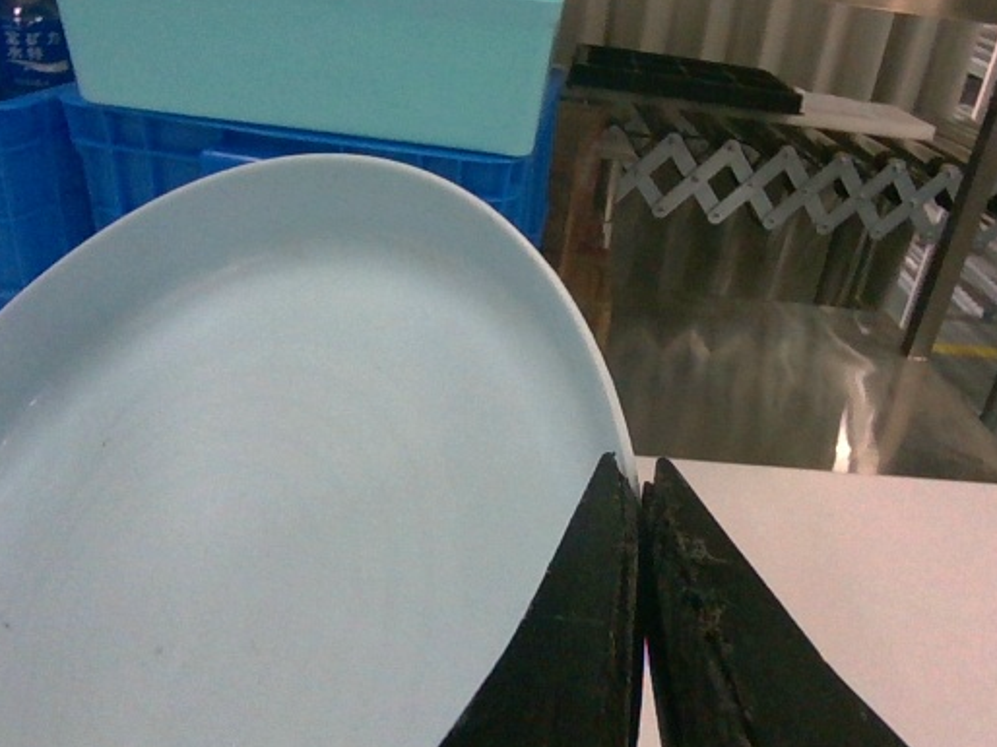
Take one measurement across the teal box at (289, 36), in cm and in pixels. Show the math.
Physical size: about 30.4 cm
Opposite edges: (61, 6), (547, 70)
Size in pixels = sqrt((547 - 61)^2 + (70 - 6)^2) = 490 px
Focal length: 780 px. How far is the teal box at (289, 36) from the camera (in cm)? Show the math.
Distance = focal length * physical size / size in pixels = 780 * 30.4 / 490 = 48.4 cm
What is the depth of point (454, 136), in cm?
51.5
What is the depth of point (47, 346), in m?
0.174
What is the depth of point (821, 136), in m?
1.635
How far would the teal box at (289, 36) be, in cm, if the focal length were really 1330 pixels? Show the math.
Distance = focal length * physical size / size in pixels = 1330 * 30.4 / 490 = 82.5 cm
